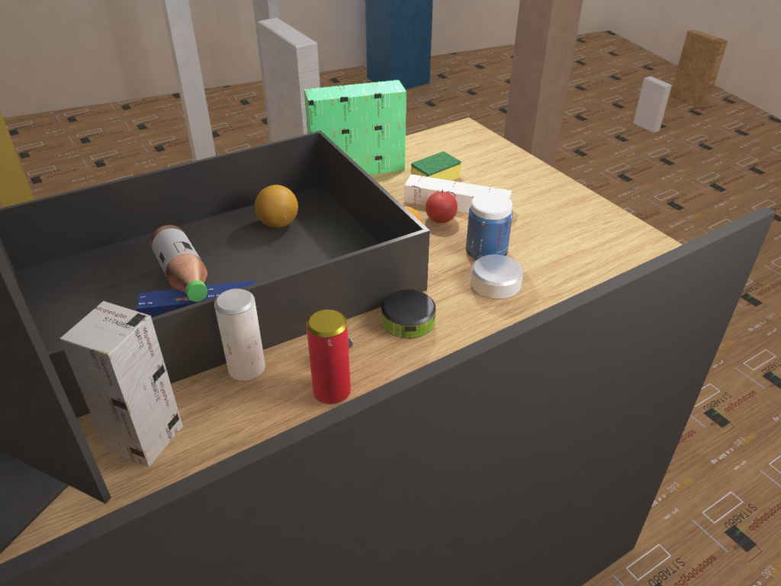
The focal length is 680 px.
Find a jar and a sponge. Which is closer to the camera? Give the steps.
Jar: pixel (489, 225), depth ≈ 114.4 cm
Sponge: pixel (438, 167), depth ≈ 138.5 cm
Compare the depths: 114.4 < 138.5
Closer: jar
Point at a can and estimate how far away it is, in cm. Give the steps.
Position in the image: (496, 276)
Opposite edges: (470, 274), (521, 278)
Apparent size = √((521 - 470)² + (278 - 274)²) = 51 px
Real size ≈ 8.3 cm
Distance from the camera = focal length · real size / apparent size = 680 · 8.3 / 51 = 110.7 cm
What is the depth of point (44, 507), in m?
0.811
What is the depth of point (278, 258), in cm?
120.3
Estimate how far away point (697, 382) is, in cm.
130.7
